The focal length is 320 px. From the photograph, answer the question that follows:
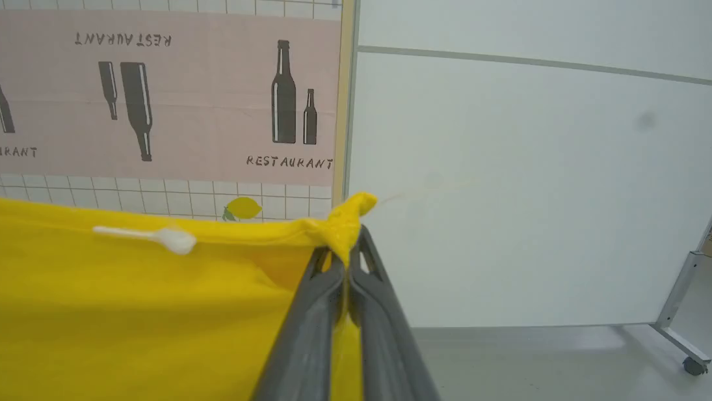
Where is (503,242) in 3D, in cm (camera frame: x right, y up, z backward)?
(42.6, -12.2, -95.2)

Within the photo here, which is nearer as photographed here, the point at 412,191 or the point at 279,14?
the point at 279,14

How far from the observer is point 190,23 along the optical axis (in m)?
0.535

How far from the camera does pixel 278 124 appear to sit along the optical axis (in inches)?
24.17

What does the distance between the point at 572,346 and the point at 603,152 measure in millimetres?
670

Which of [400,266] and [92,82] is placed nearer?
[92,82]

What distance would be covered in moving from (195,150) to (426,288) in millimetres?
744

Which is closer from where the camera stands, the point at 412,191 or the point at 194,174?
the point at 194,174

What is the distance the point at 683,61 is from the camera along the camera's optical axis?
823 millimetres

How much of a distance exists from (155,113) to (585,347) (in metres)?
1.442

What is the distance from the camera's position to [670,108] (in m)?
0.863

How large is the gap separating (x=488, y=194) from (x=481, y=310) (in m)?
0.391

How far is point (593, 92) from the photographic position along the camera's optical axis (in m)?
0.828

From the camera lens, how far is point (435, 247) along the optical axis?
936 mm

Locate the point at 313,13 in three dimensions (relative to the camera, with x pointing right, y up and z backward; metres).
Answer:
(-0.074, 0.328, -0.557)

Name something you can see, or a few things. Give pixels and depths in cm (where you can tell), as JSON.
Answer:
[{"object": "garment", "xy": [80, 320]}, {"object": "plain white partition", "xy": [536, 183], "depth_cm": 89.8}]

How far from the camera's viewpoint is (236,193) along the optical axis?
65.0cm

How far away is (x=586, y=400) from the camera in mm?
926
